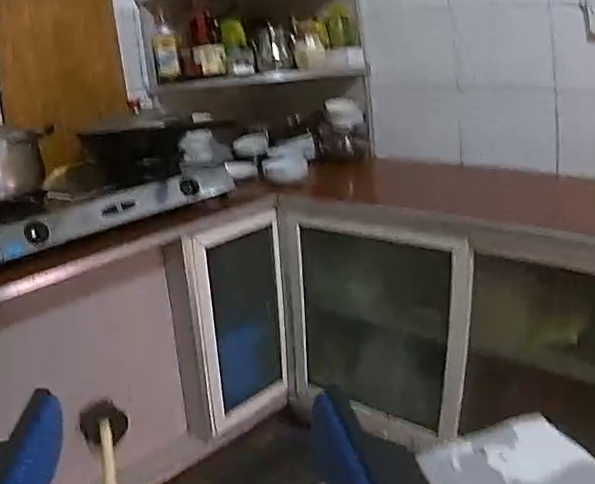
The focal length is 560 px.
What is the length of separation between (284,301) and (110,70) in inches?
35.91

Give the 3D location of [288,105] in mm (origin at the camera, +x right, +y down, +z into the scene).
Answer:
(-22, -501, 2023)

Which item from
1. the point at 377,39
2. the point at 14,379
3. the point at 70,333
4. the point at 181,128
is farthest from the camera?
the point at 377,39

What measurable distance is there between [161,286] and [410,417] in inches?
29.48

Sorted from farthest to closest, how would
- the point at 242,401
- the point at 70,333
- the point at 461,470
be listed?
the point at 242,401 → the point at 70,333 → the point at 461,470

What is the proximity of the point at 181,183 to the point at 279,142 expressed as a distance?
72.5cm

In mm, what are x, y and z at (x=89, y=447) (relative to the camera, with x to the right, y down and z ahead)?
(-488, 503, 1221)

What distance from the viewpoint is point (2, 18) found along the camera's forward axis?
1.353 meters

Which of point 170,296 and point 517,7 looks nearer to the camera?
point 170,296

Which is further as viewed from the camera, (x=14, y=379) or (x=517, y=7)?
(x=517, y=7)

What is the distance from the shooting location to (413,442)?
4.630 feet

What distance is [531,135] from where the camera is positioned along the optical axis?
1.562 meters

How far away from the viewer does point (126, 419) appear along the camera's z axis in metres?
1.289

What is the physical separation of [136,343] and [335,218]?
0.574 meters

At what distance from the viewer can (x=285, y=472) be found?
57.95 inches

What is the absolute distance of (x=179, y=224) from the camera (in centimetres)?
127.7

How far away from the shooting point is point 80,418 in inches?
46.61

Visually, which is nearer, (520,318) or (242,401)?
(520,318)

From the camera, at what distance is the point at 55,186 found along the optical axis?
4.366 feet

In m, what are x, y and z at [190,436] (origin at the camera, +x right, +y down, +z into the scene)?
(-0.285, 0.544, 1.473)

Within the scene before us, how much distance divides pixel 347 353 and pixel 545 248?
0.681m

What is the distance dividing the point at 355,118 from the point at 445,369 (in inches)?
35.82

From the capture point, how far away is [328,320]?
1559 millimetres
